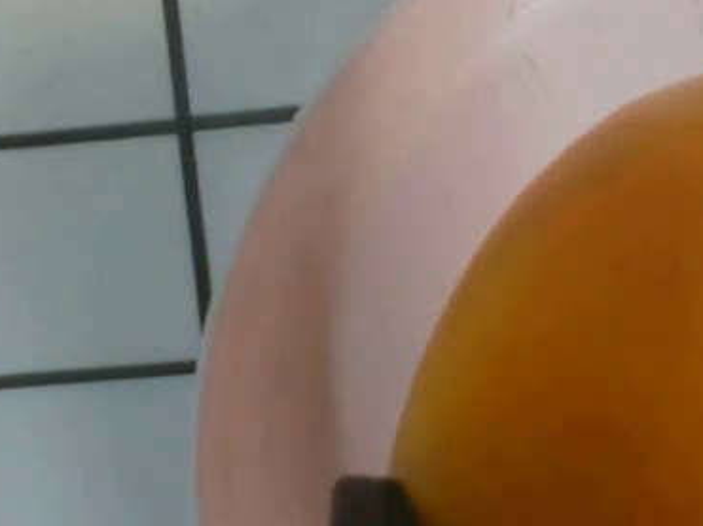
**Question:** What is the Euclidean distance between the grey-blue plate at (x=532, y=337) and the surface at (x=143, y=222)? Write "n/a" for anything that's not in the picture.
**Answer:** n/a

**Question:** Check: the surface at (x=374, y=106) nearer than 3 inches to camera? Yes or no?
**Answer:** no

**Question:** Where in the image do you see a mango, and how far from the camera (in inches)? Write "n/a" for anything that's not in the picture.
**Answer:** (x=684, y=432), 3.6 inches

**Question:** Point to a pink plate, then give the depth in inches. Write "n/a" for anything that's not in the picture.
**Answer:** (x=343, y=241), 7.0 inches

